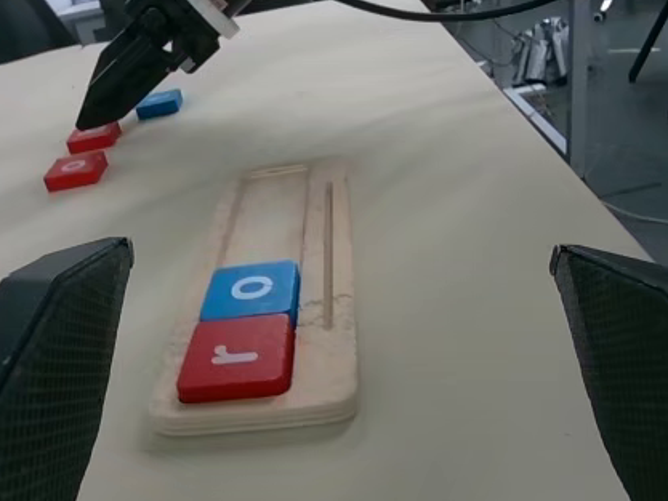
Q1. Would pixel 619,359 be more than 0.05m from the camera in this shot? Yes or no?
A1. Yes

